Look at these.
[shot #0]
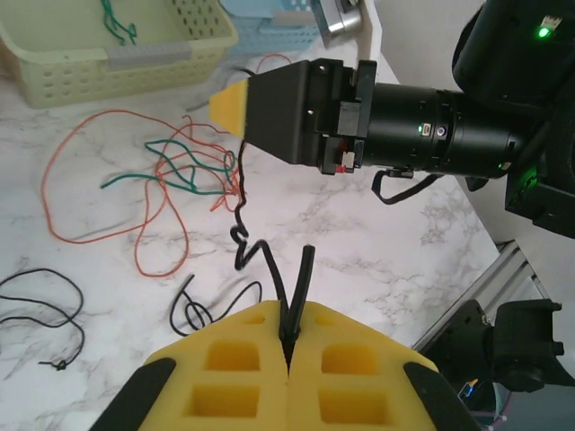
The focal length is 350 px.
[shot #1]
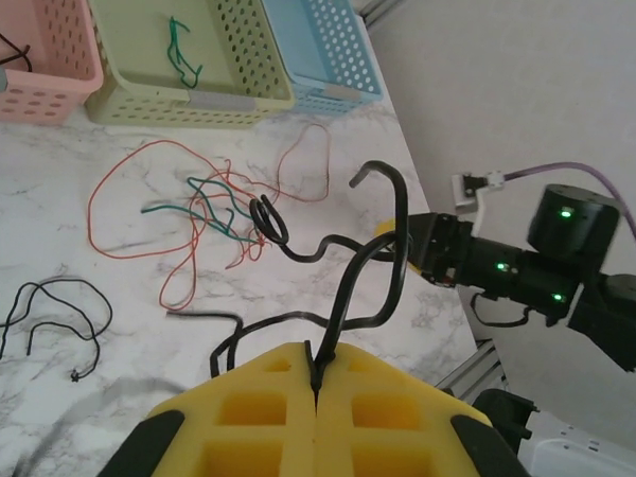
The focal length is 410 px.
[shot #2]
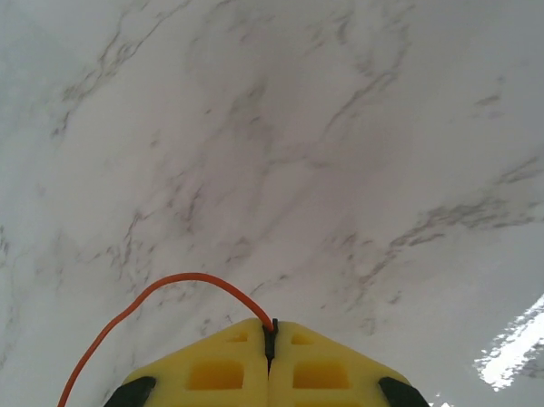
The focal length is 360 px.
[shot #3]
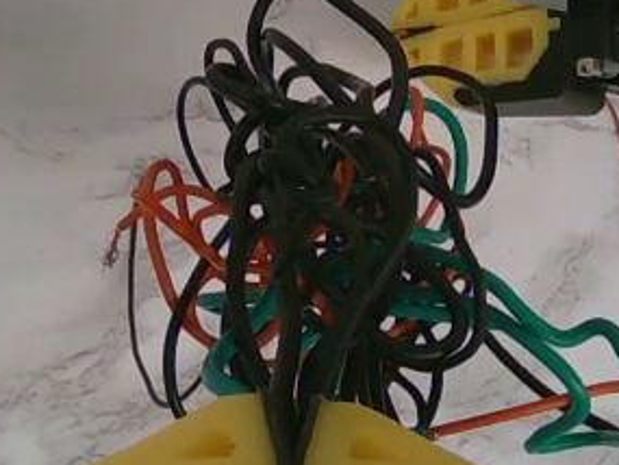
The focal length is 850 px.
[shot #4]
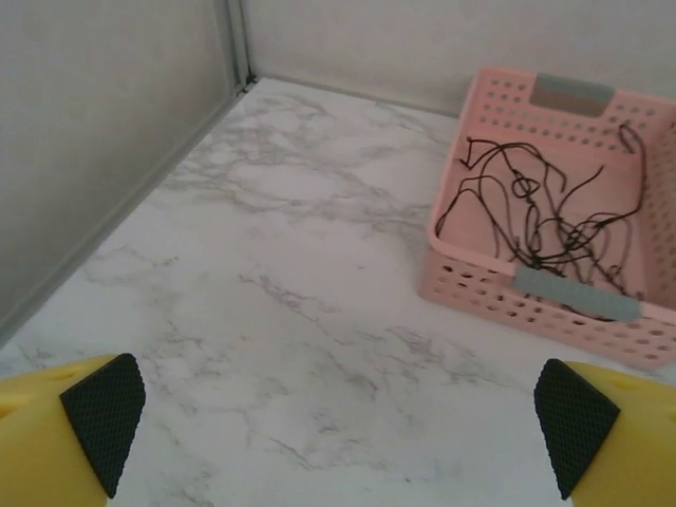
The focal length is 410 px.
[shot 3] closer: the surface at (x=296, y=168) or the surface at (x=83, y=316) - the surface at (x=296, y=168)
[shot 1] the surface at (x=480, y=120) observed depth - 784 mm
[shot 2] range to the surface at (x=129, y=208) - 173 mm
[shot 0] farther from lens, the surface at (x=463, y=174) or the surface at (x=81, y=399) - the surface at (x=81, y=399)
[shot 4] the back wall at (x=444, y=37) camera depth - 503 mm
